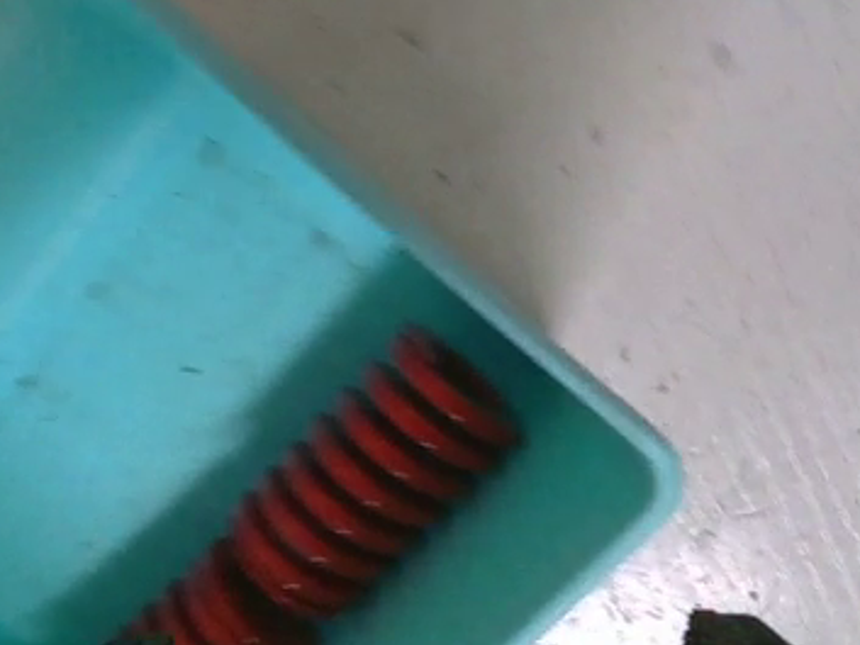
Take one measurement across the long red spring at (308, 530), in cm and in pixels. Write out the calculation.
Real size ≈ 3.0 cm
Edges: (259, 483), (371, 591)
Size in the image = √((371 - 259)² + (591 - 483)²) = 156 px
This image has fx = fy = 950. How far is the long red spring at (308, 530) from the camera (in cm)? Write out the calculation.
Distance from the camera = focal length · real size / size in the image = 950 · 3.0 / 156 = 18.3 cm
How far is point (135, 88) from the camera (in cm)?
17.9
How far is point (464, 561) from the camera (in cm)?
16.3
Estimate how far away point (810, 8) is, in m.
0.17
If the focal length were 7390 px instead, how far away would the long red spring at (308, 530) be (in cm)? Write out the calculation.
Distance from the camera = focal length · real size / size in the image = 7390 · 3.0 / 156 = 142.1 cm
